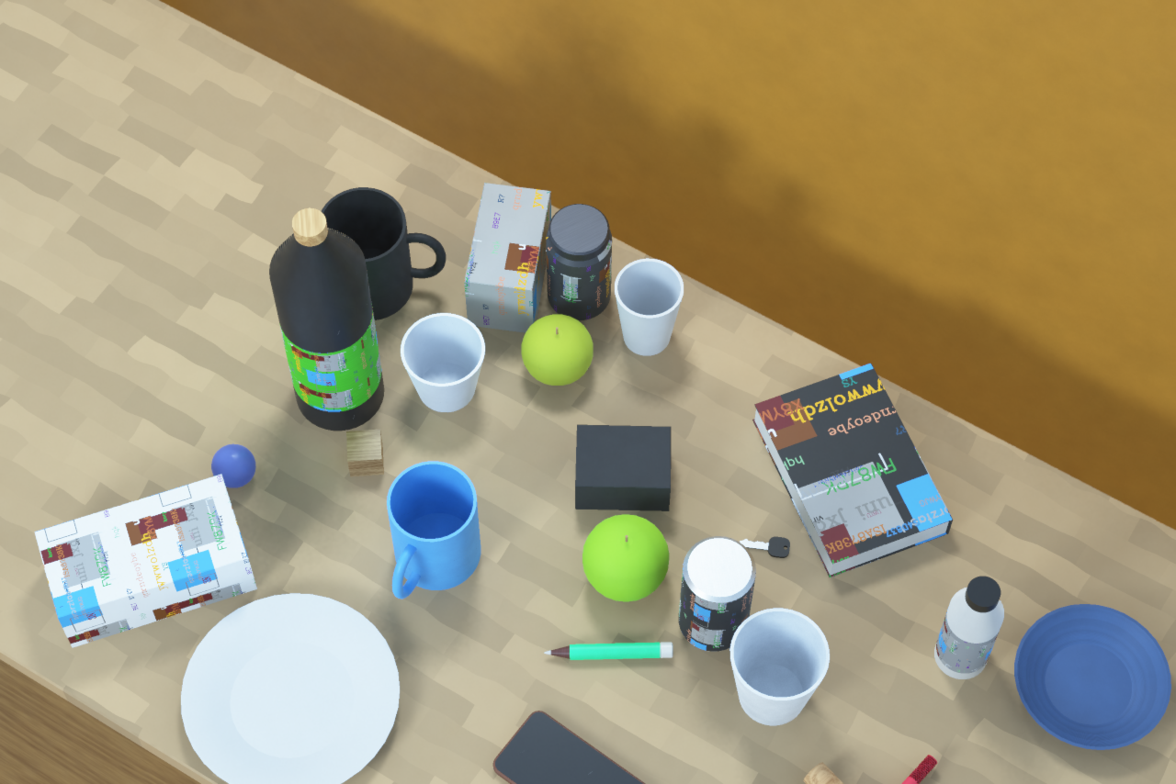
Depth of the bottle at (327, 324) from the viewer in m? Format: JSON
=> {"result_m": 2.17}
Please report how much more distance separates the camera from point (560, 198) than from the can at (716, 592). Measure in m. Format: JSON
=> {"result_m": 0.66}
The mug at (433, 514) closer than 1 m to the lens? Format: JSON
=> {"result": false}
Find the real distance, not the image one, between the bottle at (327, 324) and the cup at (648, 304). Measure in m. Format: JSON
=> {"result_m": 0.37}
Give me the depth of point (457, 108). Measure in m. Format: JSON
=> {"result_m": 2.77}
How far away does point (423, 420) sit from the point where this was shot in m? Format: JSON
=> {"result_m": 2.36}
Compute the depth difference, point (515, 178) minus the cup at (648, 304). Measure in m. Format: JSON
=> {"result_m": 0.42}
